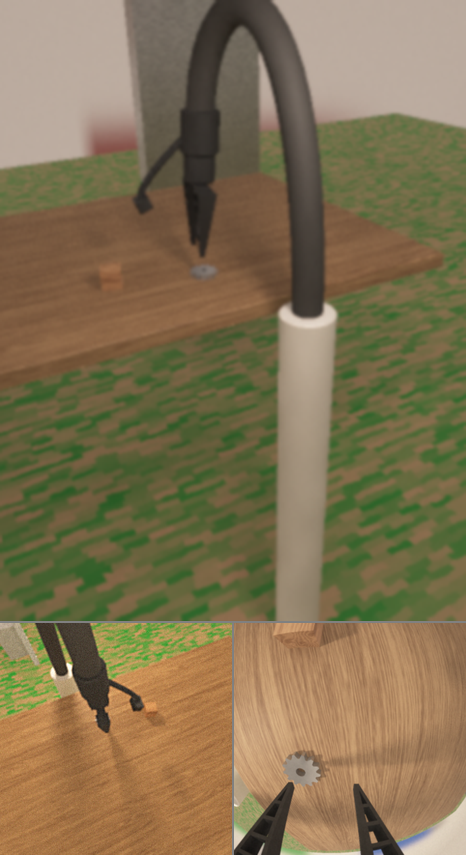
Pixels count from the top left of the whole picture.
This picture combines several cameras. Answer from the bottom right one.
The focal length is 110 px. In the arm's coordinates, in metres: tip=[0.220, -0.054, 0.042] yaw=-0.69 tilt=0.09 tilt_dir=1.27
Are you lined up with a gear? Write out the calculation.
Gear: at (304, 764)
Spot straight below the gripper: (325, 767)
Gap right in the image ≈ -0.025 m
Gap up in the image ≈ 0.010 m
Image right, in the arm's axes = (cos(yaw), sin(yaw)) = (cos(-0.69), sin(-0.69)) = (0.771, -0.637)
Image up, in the arm's axes = (-sin(yaw), cos(yaw)) = (0.637, 0.771)
Move = gap right × image right + gap up × image up = -0.025 × (0.771, -0.637) + 0.010 × (0.637, 0.771) = (-0.013, 0.024) m
Goal = tip + move = (0.220, -0.054) + (-0.013, 0.024) = (0.207, -0.030) m
Distance to move = √((-0.013)² + 0.024²) = 0.027 m
Lined up (within 0.02 m)? 0.027 ≥ 0.02, so no
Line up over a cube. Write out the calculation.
Cube: at (298, 634)
Spot straight below the gripper: (325, 767)
Gap right in the image ≈ -0.019 m
Gap up in the image ≈ 0.147 m
Image right, in the arm's axes = (cos(yaw), sin(yaw)) = (cos(-0.69), sin(-0.69)) = (0.771, -0.637)
Image up, in the arm's axes = (-sin(yaw), cos(yaw)) = (0.637, 0.771)
Move = gap right × image right + gap up × image up = -0.019 × (0.771, -0.637) + 0.147 × (0.637, 0.771) = (0.079, 0.125) m
Goal = tip + move = (0.220, -0.054) + (0.079, 0.125) = (0.299, 0.071) m
Distance to move = √(0.079² + 0.125²) = 0.148 m
Lined up to begin with (within 0.02 m)? 0.148 ≥ 0.02, so no
